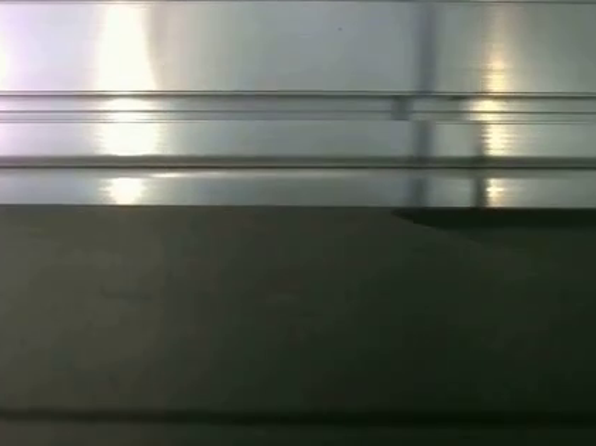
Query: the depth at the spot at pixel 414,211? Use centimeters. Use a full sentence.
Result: From the lens, the spot at pixel 414,211 is about 20.3 centimeters away.
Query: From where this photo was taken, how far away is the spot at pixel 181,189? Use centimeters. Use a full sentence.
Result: Measured from the camera, the spot at pixel 181,189 is 19.5 centimeters away.
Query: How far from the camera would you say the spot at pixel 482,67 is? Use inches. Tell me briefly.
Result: The depth of the spot at pixel 482,67 is 8.5 inches.
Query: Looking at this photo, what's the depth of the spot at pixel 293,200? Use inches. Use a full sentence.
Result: Measured from the camera, the spot at pixel 293,200 is 7.8 inches away.
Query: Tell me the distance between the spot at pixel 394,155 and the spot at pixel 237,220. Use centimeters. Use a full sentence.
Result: The direct distance between the spot at pixel 394,155 and the spot at pixel 237,220 works out to 5.9 centimeters.
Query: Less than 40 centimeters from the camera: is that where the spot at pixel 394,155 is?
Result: Yes
